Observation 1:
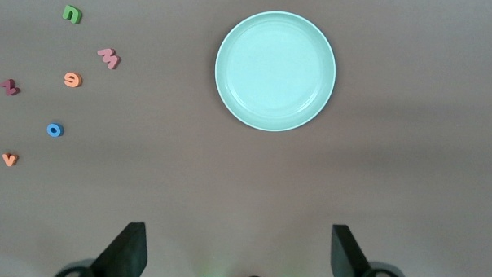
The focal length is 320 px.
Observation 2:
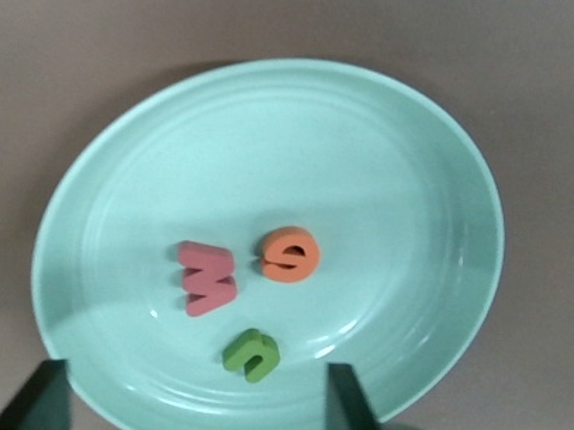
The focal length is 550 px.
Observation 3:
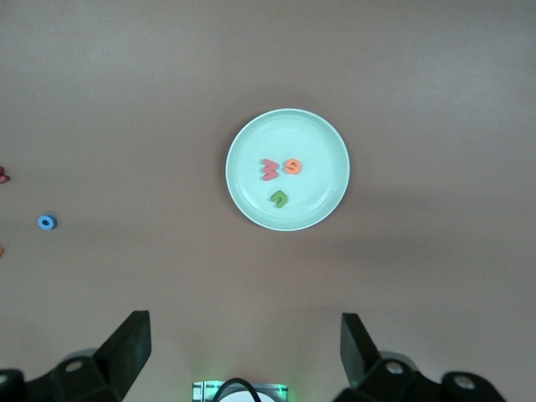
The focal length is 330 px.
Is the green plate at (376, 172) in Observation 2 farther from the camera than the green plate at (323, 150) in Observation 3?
No.

